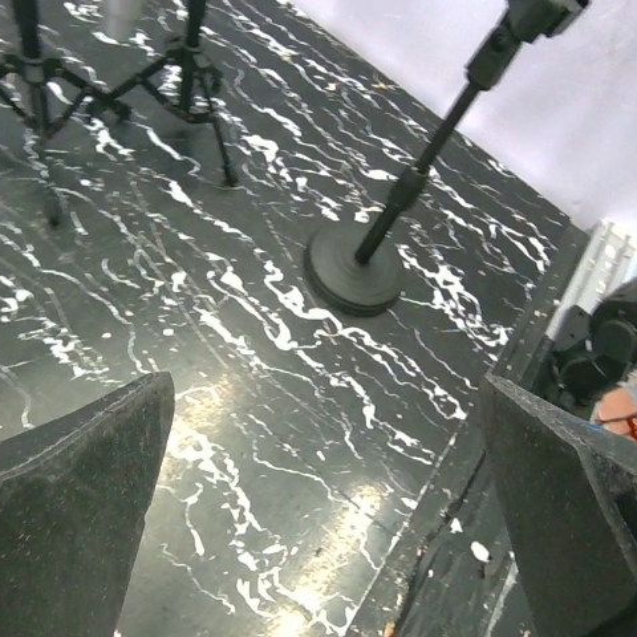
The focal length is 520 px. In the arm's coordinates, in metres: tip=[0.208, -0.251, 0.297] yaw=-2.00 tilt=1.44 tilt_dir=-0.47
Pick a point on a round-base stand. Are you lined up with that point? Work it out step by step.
Round-base stand: at (354, 288)
Where the gripper would land if it went straight down: (199, 541)
Error right in the picture ≈ 0.115 m
Error up in the picture ≈ 0.236 m
Picture right, in the arm's axes = (cos(yaw), sin(yaw)) = (cos(-2.00), sin(-2.00)) = (-0.416, -0.909)
Picture up, in the arm's axes = (-sin(yaw), cos(yaw)) = (0.909, -0.416)
Move = error right × picture right + error up × picture up = 0.115 × (-0.416, -0.909) + 0.236 × (0.909, -0.416) = (0.167, -0.203) m
Target = tip + move = (0.208, -0.251) + (0.167, -0.203) = (0.375, -0.454) m
Distance to move = √(0.167² + (-0.203)²) = 0.263 m
Lined up (within 0.02 m)? 0.263 ≥ 0.02, so no
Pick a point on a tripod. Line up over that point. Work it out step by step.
Tripod: at (183, 53)
Where the gripper would land if it went straight down: (199, 541)
Error right in the picture ≈ -0.085 m
Error up in the picture ≈ 0.401 m
Picture right, in the arm's axes = (cos(yaw), sin(yaw)) = (cos(-2.00), sin(-2.00)) = (-0.416, -0.909)
Picture up, in the arm's axes = (-sin(yaw), cos(yaw)) = (0.909, -0.416)
Move = error right × picture right + error up × picture up = -0.085 × (-0.416, -0.909) + 0.401 × (0.909, -0.416) = (0.400, -0.090) m
Target = tip + move = (0.208, -0.251) + (0.400, -0.090) = (0.608, -0.341) m
Distance to move = √(0.400² + (-0.090)²) = 0.410 m
Lined up before moving (within 0.02 m)? 0.410 ≥ 0.02, so no
